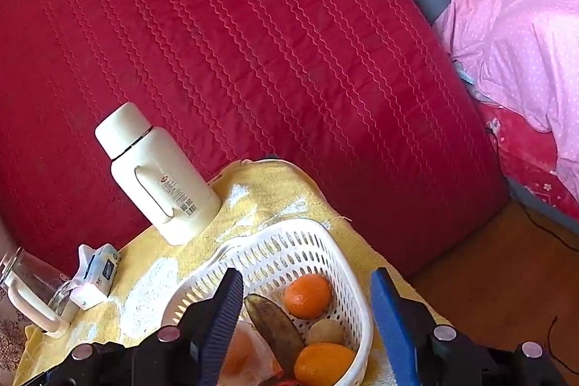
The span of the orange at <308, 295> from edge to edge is 41mm.
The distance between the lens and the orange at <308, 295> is 240mm.
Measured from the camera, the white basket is 264mm away.
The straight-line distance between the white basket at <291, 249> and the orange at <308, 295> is 45mm.
